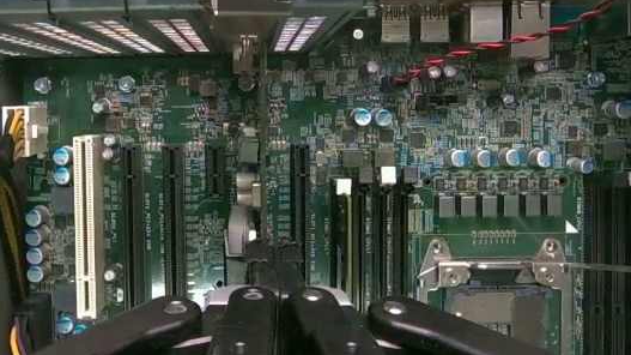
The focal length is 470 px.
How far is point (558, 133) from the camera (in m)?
0.228
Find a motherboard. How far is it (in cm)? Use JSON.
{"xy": [443, 187], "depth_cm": 22.8}
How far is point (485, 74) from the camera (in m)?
0.229
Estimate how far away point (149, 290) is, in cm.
23.1
